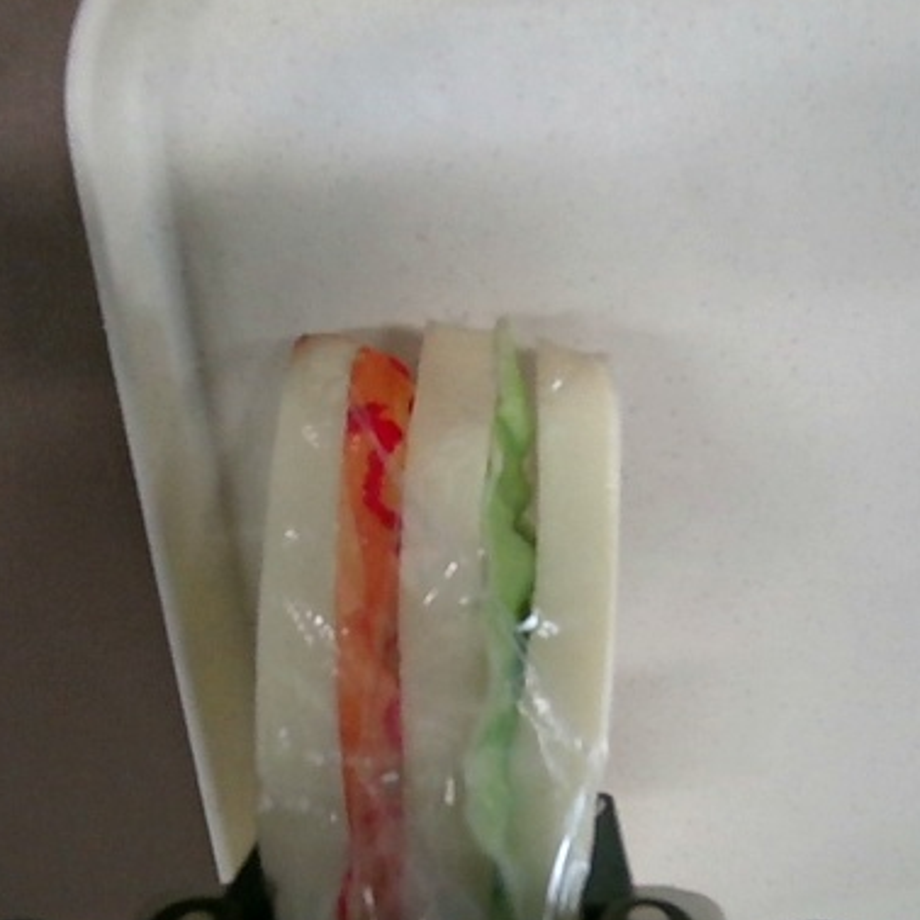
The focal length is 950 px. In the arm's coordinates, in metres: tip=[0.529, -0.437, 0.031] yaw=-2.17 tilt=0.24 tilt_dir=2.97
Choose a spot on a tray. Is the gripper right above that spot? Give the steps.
Tray: pixel (906, 305)
Where the gripper would land: (447, 741)
Gap right in the picture ≈ 0.083 m
Gap up in the picture ≈ 0.086 m
Picture right, in the arm's axes = (cos(yaw), sin(yaw)) = (cos(-2.17), sin(-2.17)) = (-0.564, -0.826)
Picture up, in the arm's axes = (-sin(yaw), cos(yaw)) = (0.826, -0.564)
Move = gap right × picture right + gap up × picture up = 0.083 × (-0.564, -0.826) + 0.086 × (0.826, -0.564) = (0.024, -0.117) m
New position = tip + move = (0.529, -0.437) + (0.024, -0.117) = (0.553, -0.554) m
Length of the move = √(0.024² + (-0.117)²) = 0.119 m
Lined up (within 0.02 m)? 0.119 ≥ 0.02, so no
